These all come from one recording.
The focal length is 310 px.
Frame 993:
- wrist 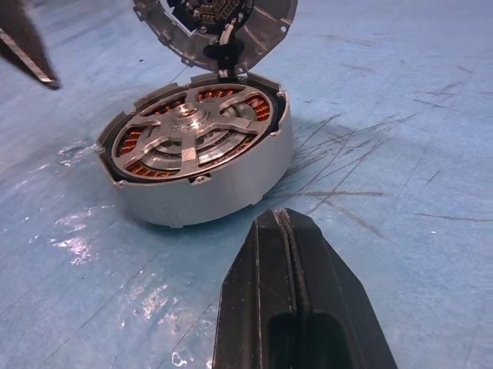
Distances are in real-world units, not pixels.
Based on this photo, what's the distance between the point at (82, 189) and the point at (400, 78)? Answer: 0.208 m
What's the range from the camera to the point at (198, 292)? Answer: 0.114 m
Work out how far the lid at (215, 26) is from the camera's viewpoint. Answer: 0.155 m
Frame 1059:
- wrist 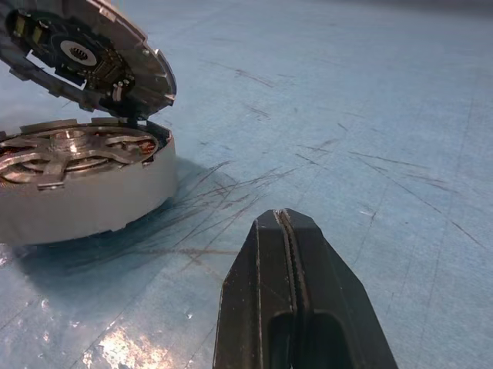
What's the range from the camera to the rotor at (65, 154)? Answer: 0.129 m
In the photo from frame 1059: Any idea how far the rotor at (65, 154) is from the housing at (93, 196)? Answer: 0.029 m
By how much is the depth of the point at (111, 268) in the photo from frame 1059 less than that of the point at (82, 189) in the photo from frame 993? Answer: 0.041 m
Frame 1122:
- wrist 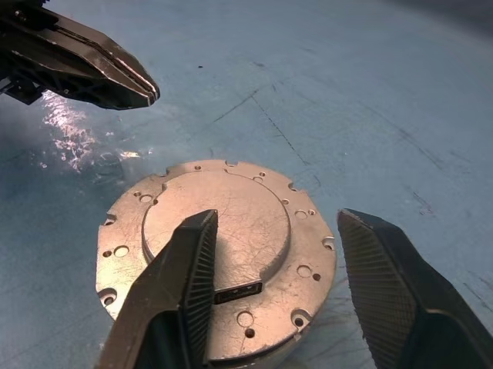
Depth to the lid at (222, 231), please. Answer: 0.109 m
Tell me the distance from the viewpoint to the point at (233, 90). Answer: 0.269 m
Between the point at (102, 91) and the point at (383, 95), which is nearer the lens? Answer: The point at (102, 91)
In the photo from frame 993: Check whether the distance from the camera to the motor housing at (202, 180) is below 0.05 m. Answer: No
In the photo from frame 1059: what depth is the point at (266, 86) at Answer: 0.252 m
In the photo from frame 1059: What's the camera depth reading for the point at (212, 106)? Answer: 0.233 m
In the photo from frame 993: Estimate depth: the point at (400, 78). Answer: 0.191 m
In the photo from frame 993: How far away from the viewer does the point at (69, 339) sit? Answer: 0.112 m
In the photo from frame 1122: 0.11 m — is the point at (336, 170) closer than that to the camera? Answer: No
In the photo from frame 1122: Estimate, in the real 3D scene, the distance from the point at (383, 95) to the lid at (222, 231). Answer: 0.230 m
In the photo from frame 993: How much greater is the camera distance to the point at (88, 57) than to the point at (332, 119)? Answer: 0.195 m
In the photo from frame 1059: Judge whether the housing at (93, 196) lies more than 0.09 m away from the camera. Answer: Yes
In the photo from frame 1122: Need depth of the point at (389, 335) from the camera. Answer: 0.071 m
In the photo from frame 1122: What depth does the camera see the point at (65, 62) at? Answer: 0.126 m
